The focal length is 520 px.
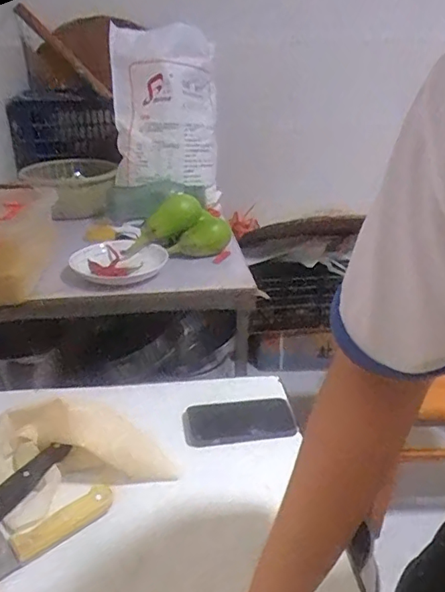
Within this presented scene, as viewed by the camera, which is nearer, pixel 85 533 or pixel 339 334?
pixel 339 334

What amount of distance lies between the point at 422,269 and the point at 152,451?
48.3cm

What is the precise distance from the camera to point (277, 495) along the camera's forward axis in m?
0.63

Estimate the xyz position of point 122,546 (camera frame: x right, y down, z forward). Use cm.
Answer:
(-10.8, 27.1, 57.1)

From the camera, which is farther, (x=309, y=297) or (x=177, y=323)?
(x=309, y=297)

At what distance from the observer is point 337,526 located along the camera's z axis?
15.73 inches

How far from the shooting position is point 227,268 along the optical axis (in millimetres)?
1136

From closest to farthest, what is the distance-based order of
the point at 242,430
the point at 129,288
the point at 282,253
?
the point at 242,430 → the point at 129,288 → the point at 282,253

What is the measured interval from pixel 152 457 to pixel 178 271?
496 mm

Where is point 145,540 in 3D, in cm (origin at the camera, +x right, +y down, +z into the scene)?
(-8.4, 26.9, 57.9)

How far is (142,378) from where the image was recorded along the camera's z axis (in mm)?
1381

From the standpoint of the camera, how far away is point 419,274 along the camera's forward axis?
308 millimetres

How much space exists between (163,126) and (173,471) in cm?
93.6

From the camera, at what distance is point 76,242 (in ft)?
4.29

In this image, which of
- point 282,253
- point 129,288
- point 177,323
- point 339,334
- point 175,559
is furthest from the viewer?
point 282,253

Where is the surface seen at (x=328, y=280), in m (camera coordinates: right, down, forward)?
(0.390, -0.056, 1.926)

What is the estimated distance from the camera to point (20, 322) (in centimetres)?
101.5

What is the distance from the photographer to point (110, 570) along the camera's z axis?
0.55 meters

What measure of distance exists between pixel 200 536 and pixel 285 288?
4.415ft

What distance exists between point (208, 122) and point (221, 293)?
59.3 centimetres

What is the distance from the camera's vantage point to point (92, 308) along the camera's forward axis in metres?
1.03

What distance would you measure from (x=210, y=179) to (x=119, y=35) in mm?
435

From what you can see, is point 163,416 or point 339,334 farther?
point 163,416
